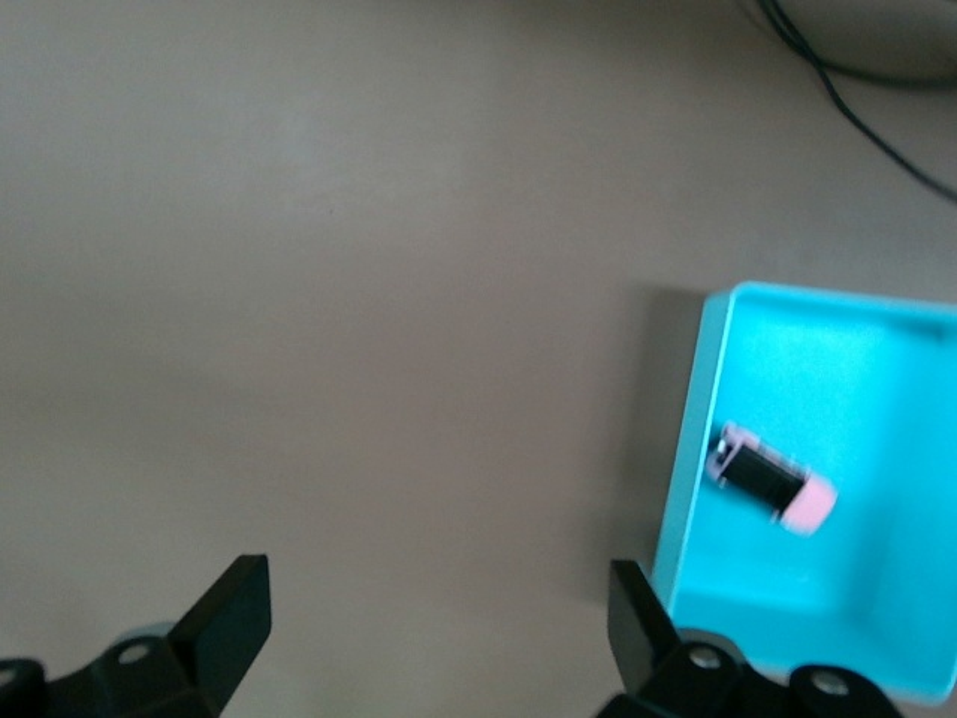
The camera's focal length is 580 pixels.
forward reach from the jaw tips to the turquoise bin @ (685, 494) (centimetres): 34.0
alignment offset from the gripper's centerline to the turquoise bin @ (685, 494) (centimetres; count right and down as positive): 19.5, 9.9
